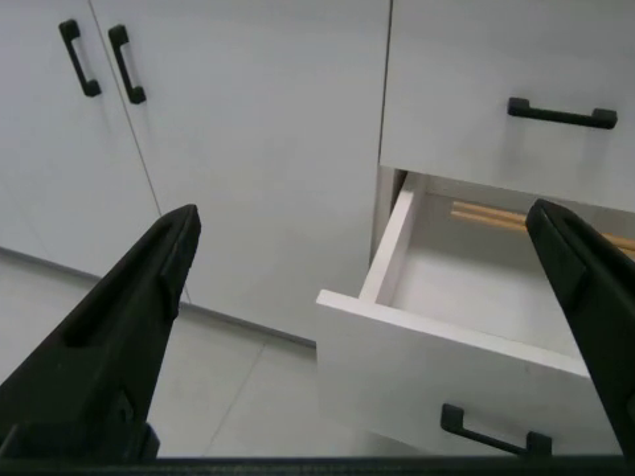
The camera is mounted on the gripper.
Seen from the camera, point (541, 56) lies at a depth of 41.2 centimetres.
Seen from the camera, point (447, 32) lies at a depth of 42.8 centimetres.
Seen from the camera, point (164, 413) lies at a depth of 84.5 centimetres.
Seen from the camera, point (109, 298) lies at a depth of 9.2 centimetres.
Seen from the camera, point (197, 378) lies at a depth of 89.1 centimetres.
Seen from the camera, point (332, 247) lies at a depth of 66.2 centimetres.
